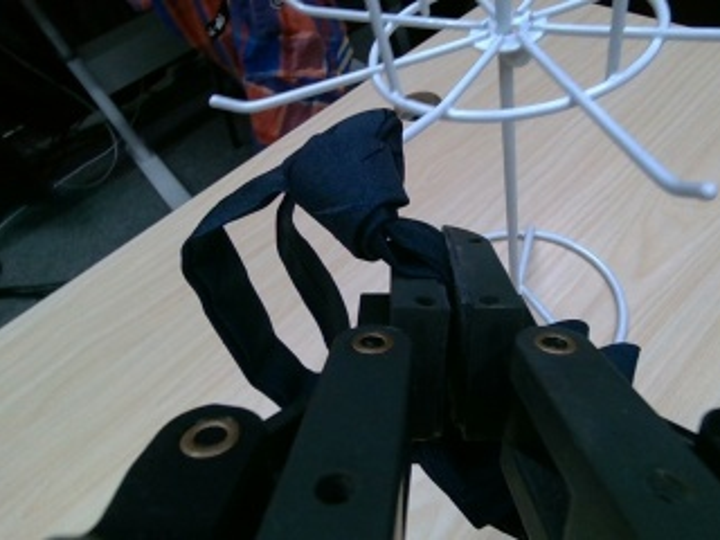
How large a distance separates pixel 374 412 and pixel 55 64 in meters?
1.871

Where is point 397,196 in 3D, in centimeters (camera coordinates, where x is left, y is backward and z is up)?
(-0.8, -10.7, 1.6)

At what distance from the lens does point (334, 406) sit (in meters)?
0.064

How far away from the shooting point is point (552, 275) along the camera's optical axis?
1.097 ft

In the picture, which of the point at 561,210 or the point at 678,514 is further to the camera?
the point at 561,210

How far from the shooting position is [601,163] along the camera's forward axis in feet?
1.265

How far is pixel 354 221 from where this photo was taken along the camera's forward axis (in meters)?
0.107

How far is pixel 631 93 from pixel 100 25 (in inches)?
63.98

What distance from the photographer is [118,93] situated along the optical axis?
69.15 inches

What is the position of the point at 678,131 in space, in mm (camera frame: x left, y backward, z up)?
(-267, -386, 116)

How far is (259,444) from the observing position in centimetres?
6.3

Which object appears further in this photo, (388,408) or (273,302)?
(273,302)

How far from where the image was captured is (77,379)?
15.22 inches

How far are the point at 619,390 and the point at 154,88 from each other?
2109 millimetres

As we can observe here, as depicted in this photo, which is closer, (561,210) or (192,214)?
(561,210)

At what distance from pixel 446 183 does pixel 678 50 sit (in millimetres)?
276

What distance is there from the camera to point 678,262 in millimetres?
316
